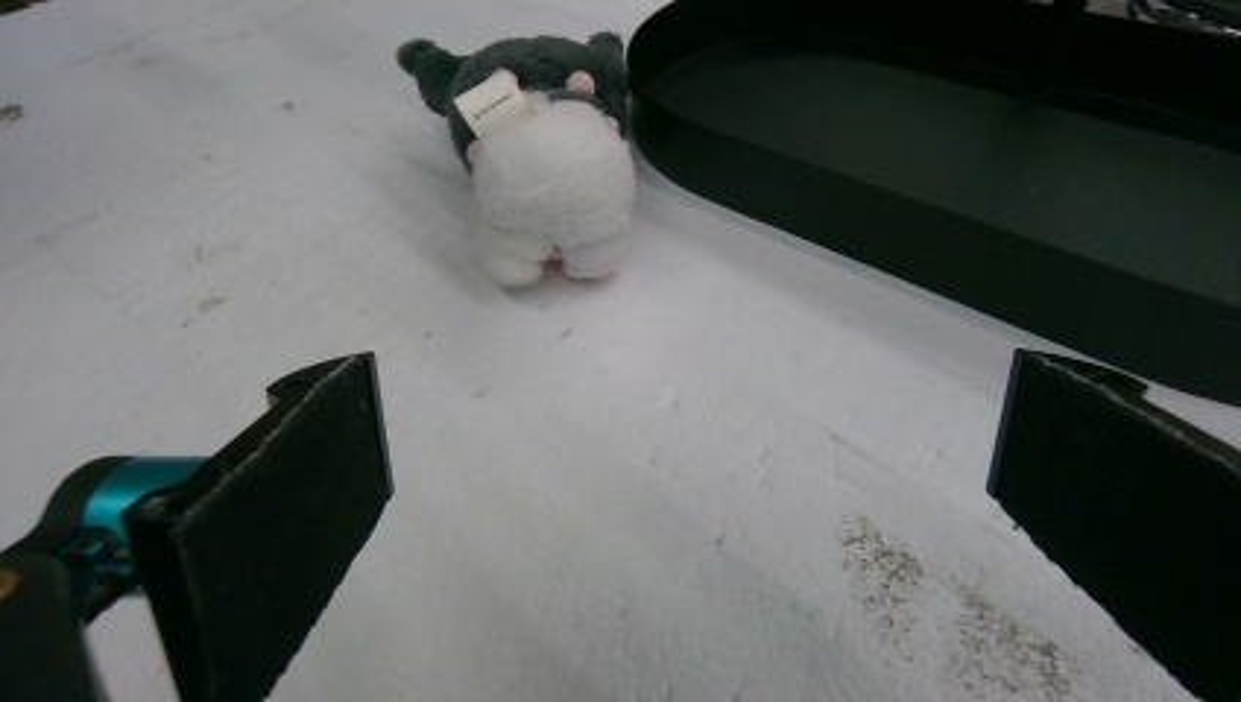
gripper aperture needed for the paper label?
17 mm

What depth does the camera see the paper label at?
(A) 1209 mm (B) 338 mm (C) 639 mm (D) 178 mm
(D) 178 mm

